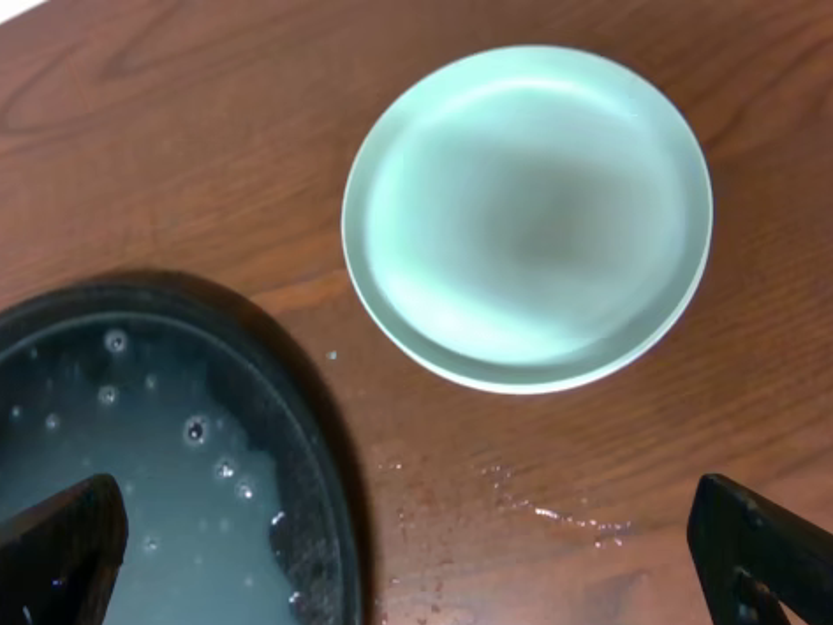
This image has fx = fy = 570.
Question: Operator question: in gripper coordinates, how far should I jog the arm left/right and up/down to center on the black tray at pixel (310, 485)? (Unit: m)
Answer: left: 0.047 metres / down: 0.137 metres

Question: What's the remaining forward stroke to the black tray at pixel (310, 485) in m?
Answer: approximately 0.166 metres

